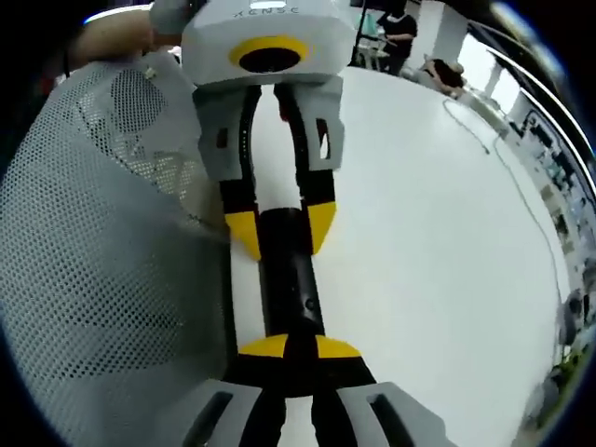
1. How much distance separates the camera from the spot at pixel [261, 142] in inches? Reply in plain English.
Seen from the camera, the spot at pixel [261, 142] lies at a depth of 9.2 inches.
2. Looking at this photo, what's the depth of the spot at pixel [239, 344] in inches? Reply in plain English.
The spot at pixel [239, 344] lies at roughly 5.2 inches from the camera.
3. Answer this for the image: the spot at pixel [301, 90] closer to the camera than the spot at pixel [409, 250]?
yes
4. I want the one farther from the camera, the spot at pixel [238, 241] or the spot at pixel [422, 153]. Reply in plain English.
Of the spot at pixel [238, 241] and the spot at pixel [422, 153], the more remote from the camera is the spot at pixel [422, 153].
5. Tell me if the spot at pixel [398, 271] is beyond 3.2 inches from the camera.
yes
